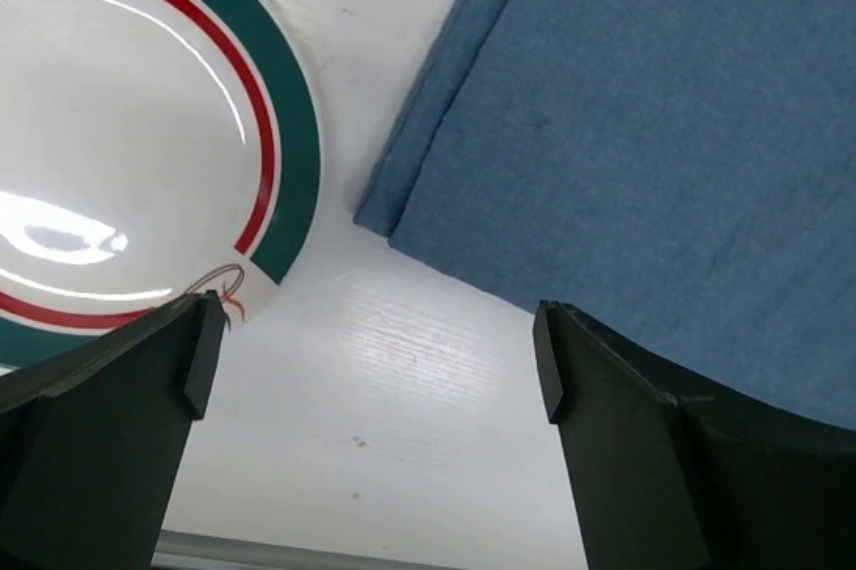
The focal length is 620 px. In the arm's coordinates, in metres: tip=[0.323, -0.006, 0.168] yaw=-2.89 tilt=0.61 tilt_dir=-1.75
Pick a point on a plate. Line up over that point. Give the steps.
Plate: pixel (298, 129)
Going straight down, the gripper lands at: (299, 182)
Gap right in the picture ≈ 0.001 m
Gap up in the picture ≈ 0.024 m
Picture right, in the arm's axes = (cos(yaw), sin(yaw)) = (cos(-2.89), sin(-2.89)) = (-0.969, -0.249)
Picture up, in the arm's axes = (-sin(yaw), cos(yaw)) = (0.249, -0.969)
Move = gap right * picture right + gap up * picture up = 0.001 * (-0.969, -0.249) + 0.024 * (0.249, -0.969) = (0.005, -0.024) m
Goal = tip + move = (0.323, -0.006) + (0.005, -0.024) = (0.328, -0.030) m
Length of the move = sqrt(0.005^2 + (-0.024)^2) = 0.025 m
Already lined up (within 0.02 m)? 0.025 >= 0.02, so no
